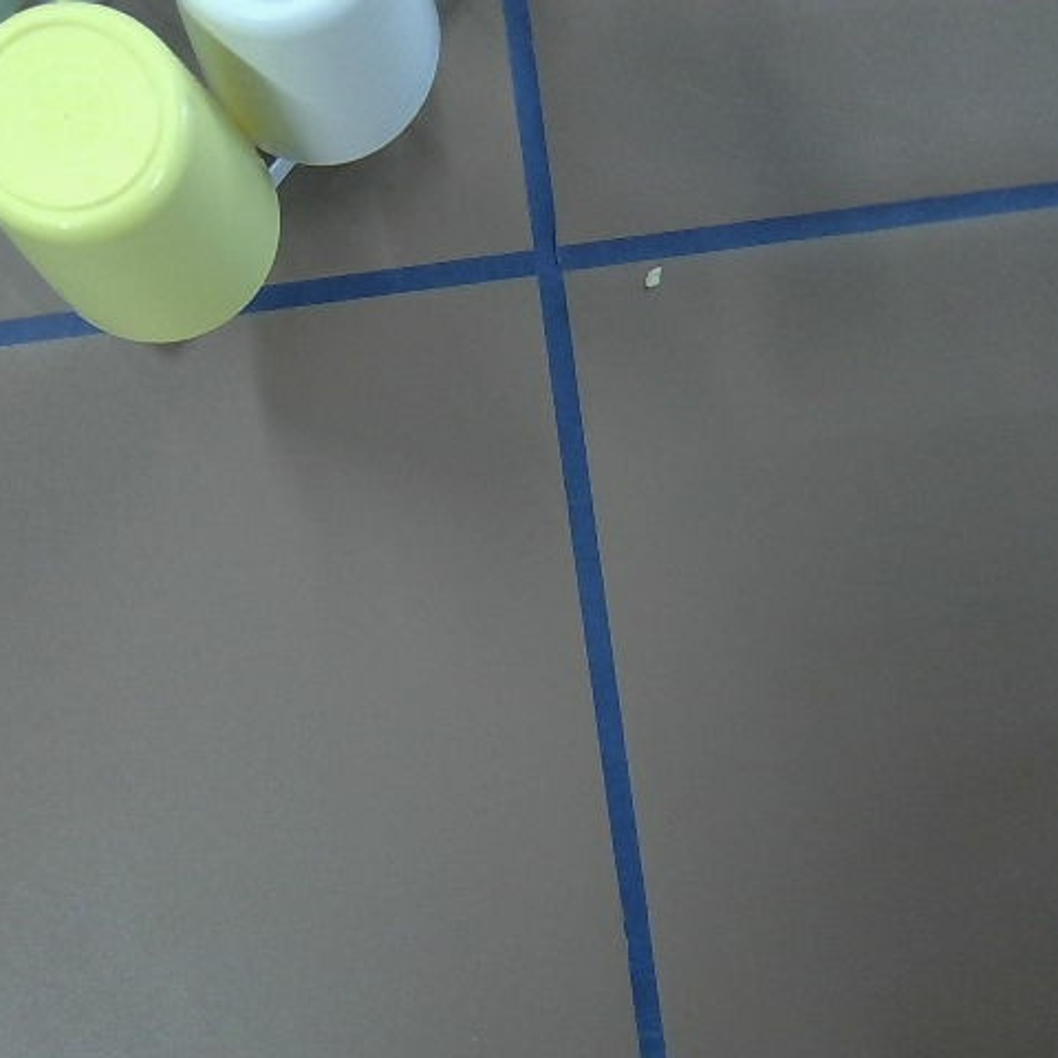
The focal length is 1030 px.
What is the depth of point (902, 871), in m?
0.392
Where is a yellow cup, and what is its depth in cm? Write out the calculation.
Position in the image: (91, 144)
Endpoints: (21, 252), (207, 93)
Span in pixels = sqrt((207 - 21)^2 + (252 - 93)^2) = 245 px
True span ≈ 6.0 cm
Depth = focal length * true span / span in pixels = 1030 * 6.0 / 245 = 25.2 cm
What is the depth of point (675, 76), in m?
0.392
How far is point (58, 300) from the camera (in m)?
0.392
